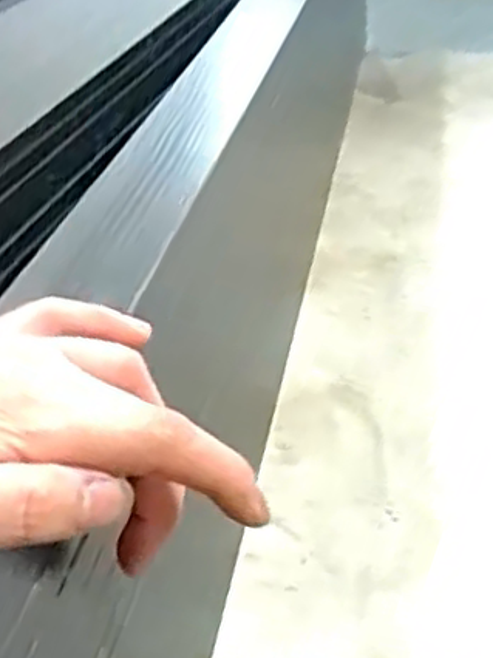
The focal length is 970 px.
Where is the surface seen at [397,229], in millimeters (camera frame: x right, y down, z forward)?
(135, -88, 872)

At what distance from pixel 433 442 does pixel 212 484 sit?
357 millimetres

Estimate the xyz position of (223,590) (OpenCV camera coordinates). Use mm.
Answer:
(-12, 137, 498)

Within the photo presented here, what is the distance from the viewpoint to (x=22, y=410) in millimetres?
249

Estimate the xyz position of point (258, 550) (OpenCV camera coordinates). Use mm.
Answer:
(7, 120, 517)

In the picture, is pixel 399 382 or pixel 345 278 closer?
pixel 399 382

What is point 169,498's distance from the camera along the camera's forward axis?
283mm

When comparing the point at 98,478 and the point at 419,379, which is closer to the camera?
the point at 98,478

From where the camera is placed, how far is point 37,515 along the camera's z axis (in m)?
0.234

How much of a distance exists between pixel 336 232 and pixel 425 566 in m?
0.435

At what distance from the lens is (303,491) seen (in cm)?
55.7

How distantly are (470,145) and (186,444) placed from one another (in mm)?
827

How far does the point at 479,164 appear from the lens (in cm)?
97.1

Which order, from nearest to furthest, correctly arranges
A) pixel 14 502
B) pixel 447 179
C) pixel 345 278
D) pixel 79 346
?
pixel 14 502 → pixel 79 346 → pixel 345 278 → pixel 447 179

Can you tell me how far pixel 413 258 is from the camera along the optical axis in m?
0.794

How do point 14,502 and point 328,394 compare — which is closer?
point 14,502

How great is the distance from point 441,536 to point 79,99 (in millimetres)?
336

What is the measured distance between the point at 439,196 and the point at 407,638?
1.766 feet

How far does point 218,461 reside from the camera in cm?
25.6

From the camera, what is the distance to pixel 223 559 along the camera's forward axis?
1.692 feet

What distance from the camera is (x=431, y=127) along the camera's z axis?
42.34 inches

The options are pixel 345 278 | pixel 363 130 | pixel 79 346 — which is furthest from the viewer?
pixel 363 130

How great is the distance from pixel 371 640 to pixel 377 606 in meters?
0.025
